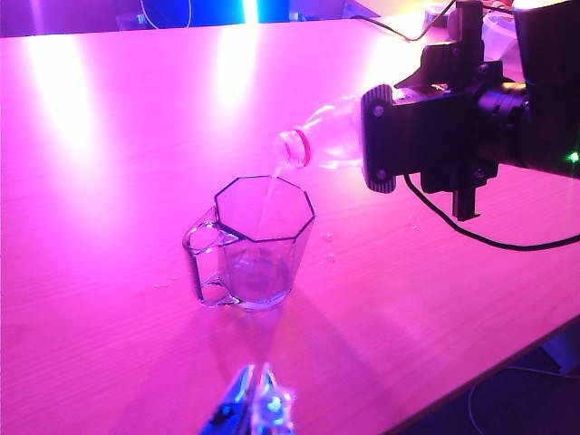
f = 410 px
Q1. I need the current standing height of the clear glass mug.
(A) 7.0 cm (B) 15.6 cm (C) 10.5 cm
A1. C

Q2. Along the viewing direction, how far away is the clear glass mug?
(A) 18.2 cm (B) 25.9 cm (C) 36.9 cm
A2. C

